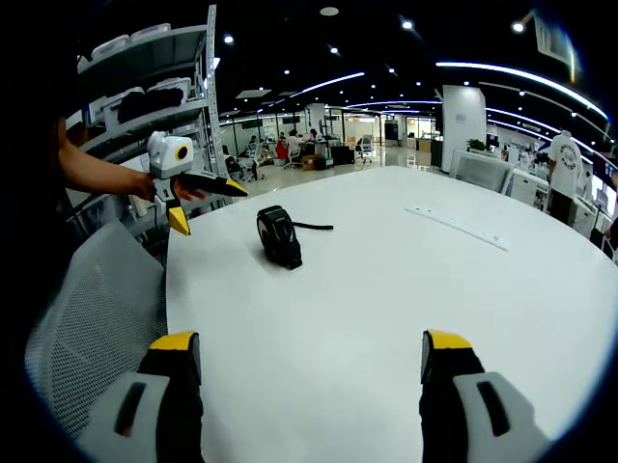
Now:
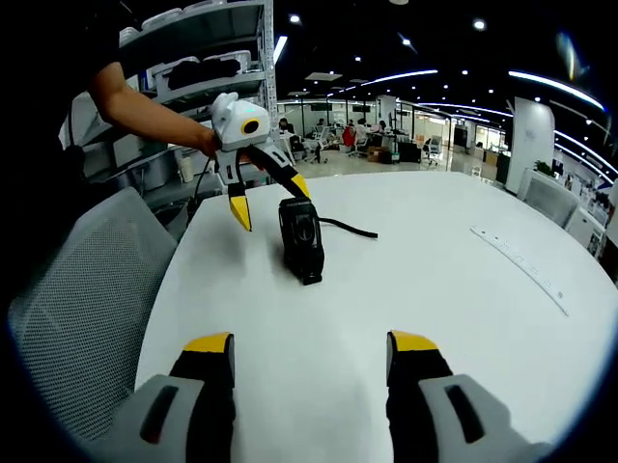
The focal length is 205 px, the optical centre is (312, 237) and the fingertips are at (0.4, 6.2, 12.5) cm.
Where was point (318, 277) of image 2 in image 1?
[300, 261]
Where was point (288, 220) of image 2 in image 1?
[269, 224]
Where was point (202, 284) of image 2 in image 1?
[205, 290]
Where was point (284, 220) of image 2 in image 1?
[266, 225]
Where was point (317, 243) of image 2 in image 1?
[293, 237]
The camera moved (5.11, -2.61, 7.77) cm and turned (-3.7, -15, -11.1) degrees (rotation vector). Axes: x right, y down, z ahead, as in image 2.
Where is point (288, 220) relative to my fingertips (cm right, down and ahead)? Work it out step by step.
In image 1: (269, 224)
Lens distortion: small
Corrected for the turn = (269, 224) rotated by (3.7, 15, 11.1) degrees = (327, 208)
Disparity in x = 327 - 288 = 39 px
Pixels from centre = 327 - 312 = 15 px
Depth = (focal length * move right - pixels from centre * move ahead) / disparity = (205 * 5.11 - 15 * 7.77) / 39 = (1047.55 - 116.55) / 39 = 931 / 39 = 23.9 cm
Right of the camera = (x - centre x) * depth / focal length = (288 - 312) * 23.9 / 205 = -2.8 cm
Down from the camera = (y - centre y) * depth / focal length = (220 - 237) * 23.9 / 205 = -2.0 cm
Offset = (right, down, depth) - fingertips = (-2.8, -2.0, 23.9) - (0.4, 6.2, 12.5) = (-3.2, -8.2, 11.4) cm
Between the fingers? no
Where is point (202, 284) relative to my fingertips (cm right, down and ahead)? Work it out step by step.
In image 1: (205, 290)
Lens distortion: large, but it has little effect on this depth
Corrected for the turn = (205, 290) rotated by (3.7, 15, 11.1) degrees = (261, 257)
Disparity in x = 261 - 202 = 59 px
Pixels from centre = 261 - 312 = -51 px
Depth = (focal length * move right - pixels from centre * move ahead) / disparity = (205 * 5.11 - (-51) * 7.77) / 59 = (1047.55 - (-396.27)) / 59 = 1443.82 / 59 = 24.5 cm
Right of the camera ≈ -14.9 cm
Down from the camera ≈ 6.4 cm
Offset = (right, down, depth) - fingertips = (-14.9, 6.4, 24.5) - (0.4, 6.2, 12.5) = (-15.3, 0.2, 12.0) cm
Between the fingers? no
